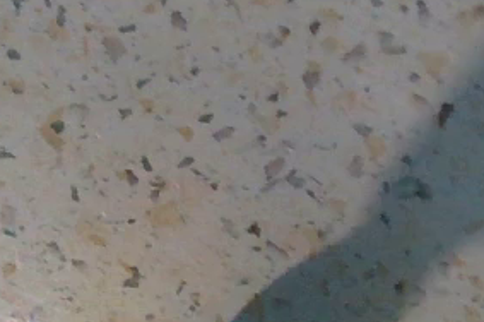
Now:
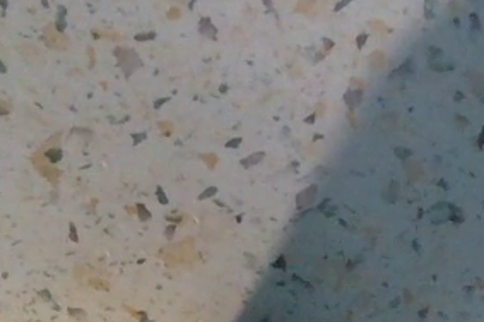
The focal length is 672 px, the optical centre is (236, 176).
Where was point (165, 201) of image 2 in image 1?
[149, 168]
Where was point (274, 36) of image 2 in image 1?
[235, 26]
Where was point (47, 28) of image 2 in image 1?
[50, 23]
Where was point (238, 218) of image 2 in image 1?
[214, 186]
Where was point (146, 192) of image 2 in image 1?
[133, 160]
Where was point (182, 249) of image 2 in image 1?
[166, 212]
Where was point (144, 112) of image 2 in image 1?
[129, 91]
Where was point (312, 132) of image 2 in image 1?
[275, 109]
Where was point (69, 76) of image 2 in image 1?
[68, 62]
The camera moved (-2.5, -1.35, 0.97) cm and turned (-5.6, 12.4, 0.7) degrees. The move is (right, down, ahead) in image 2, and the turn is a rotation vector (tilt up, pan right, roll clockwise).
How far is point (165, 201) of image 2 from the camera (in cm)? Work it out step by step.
In image 1: (149, 168)
Lens distortion: small
Without the rotation = (149, 168) rotated by (5.6, -12.4, -0.7) degrees = (-7, 102)
Disparity in x = -7 - 165 = -172 px
Pixels from centre = -7 - 236 = -243 px
Depth = (focal length × move right - pixels from centre × move ahead) / disparity = (672 × (-2.5) - (-243) × 0.97) / (-172) = (-1680 - (-235.71)) / (-172) = -1444.29 / (-172) = 8.4 cm
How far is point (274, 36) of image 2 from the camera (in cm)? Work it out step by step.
In image 1: (235, 26)
Lens distortion: small
Without the rotation = (235, 26) rotated by (5.6, -12.4, -0.7) degrees = (83, -49)
Disparity in x = 83 - 274 = -191 px
Pixels from centre = 83 - 236 = -153 px
Depth = (focal length × move right - pixels from centre × move ahead) / disparity = (672 × (-2.5) - (-153) × 0.97) / (-191) = (-1680 - (-148.41)) / (-191) = -1531.59 / (-191) = 8.0 cm
